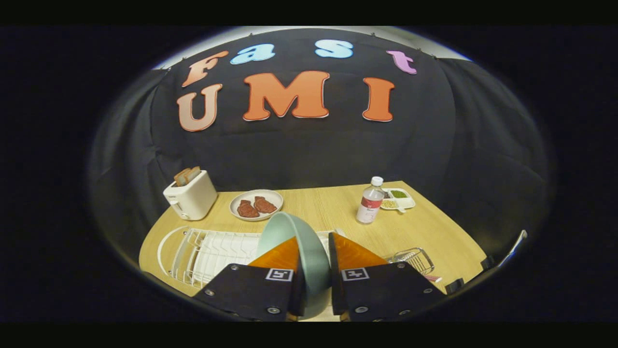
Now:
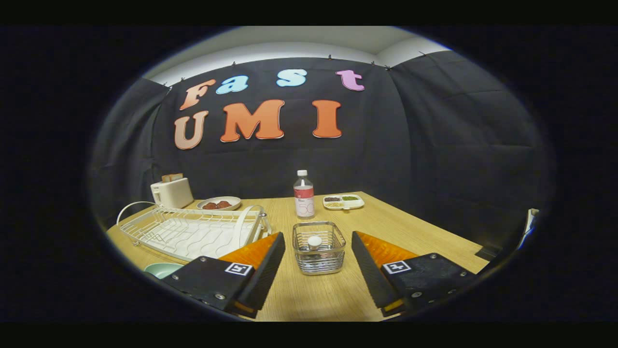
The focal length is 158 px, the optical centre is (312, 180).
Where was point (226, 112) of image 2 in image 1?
[249, 84]
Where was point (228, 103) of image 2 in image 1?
[250, 73]
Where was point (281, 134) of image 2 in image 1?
[325, 113]
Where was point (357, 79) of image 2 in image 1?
[409, 62]
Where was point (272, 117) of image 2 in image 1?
[314, 91]
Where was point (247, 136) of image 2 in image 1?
[280, 114]
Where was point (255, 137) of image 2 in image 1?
[291, 114]
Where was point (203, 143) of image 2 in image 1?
[219, 122]
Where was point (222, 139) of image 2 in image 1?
[245, 117]
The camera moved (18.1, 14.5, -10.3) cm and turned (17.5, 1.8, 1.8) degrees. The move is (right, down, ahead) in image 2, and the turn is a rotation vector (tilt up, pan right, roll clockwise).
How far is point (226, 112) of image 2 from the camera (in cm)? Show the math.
Match in image 1: (249, 84)
Lens distortion: too large to triangulate
Depth: about 69.7 cm
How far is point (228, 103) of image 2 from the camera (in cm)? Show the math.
Match in image 1: (250, 73)
Lens distortion: too large to triangulate
Depth: about 69.1 cm
